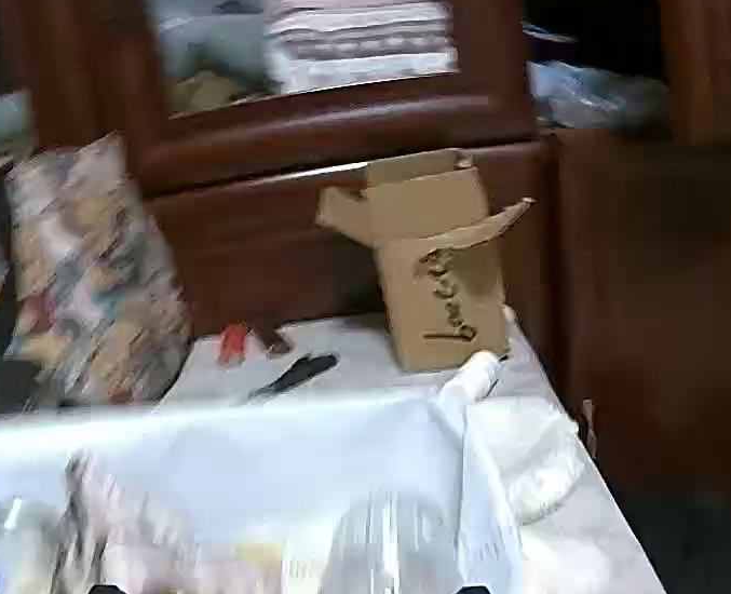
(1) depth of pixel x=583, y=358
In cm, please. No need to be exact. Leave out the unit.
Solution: 63
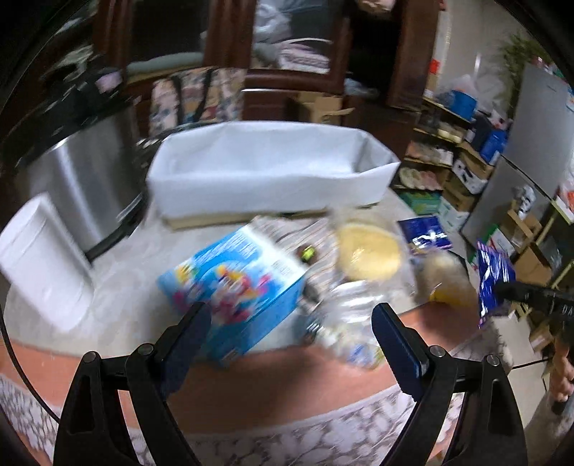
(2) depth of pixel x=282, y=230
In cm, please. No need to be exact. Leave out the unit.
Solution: 23
